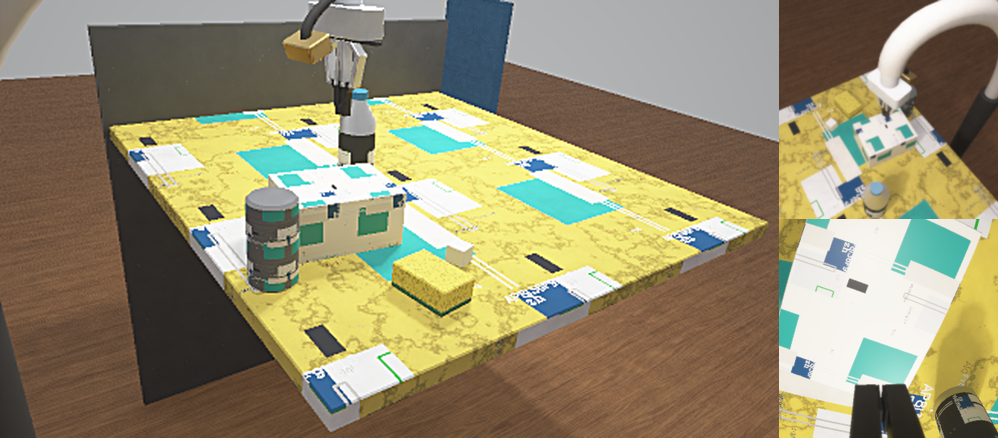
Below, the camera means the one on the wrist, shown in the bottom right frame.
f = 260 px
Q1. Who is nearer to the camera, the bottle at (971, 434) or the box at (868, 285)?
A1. The box

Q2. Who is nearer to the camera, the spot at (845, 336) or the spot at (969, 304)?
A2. The spot at (845, 336)

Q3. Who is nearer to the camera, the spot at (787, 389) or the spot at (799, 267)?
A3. The spot at (799, 267)

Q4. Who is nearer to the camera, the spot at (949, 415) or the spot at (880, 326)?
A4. The spot at (880, 326)

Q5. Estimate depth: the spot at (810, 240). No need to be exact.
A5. Roughly 172 mm

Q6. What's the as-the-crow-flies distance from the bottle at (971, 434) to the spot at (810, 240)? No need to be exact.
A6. Roughly 241 mm

